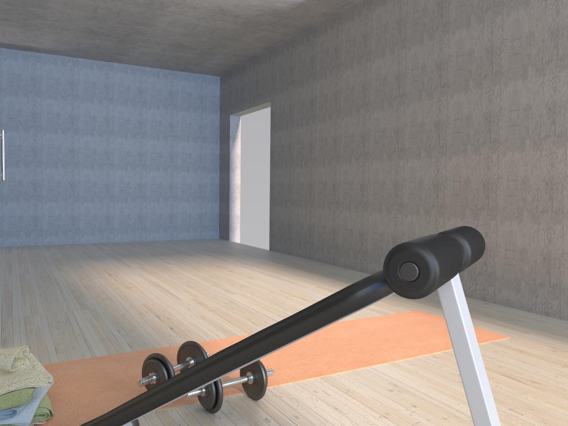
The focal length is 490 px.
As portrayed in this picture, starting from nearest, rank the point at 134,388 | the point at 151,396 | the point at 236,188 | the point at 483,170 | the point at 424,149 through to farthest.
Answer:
the point at 151,396 < the point at 134,388 < the point at 483,170 < the point at 424,149 < the point at 236,188

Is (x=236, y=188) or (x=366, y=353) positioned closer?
(x=366, y=353)

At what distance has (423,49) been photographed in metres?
4.27

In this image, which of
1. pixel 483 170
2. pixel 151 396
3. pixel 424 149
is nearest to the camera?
pixel 151 396

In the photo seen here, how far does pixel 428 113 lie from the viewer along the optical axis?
13.9 feet

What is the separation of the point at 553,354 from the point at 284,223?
423 cm

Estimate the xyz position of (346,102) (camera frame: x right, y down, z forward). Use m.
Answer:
(0.67, -1.18, 5.25)

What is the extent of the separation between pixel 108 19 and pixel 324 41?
248 centimetres

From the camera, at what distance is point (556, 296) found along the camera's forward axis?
325cm

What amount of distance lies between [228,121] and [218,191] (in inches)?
47.7

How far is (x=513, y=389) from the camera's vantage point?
6.78 ft

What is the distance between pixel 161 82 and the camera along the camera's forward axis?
26.0 ft

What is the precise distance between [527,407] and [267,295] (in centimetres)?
224

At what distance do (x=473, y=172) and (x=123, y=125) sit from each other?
562cm

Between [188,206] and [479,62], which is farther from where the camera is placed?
[188,206]

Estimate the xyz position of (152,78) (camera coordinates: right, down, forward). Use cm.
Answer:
(-209, -215, 785)

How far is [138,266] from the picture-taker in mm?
5267

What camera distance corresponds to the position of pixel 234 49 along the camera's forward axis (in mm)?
6748

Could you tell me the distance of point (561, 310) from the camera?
322cm

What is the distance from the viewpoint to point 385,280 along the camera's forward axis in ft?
2.35

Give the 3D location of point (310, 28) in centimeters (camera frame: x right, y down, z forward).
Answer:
(32, -219, 585)

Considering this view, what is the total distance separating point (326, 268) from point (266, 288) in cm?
125

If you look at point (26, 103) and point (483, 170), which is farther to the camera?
point (26, 103)
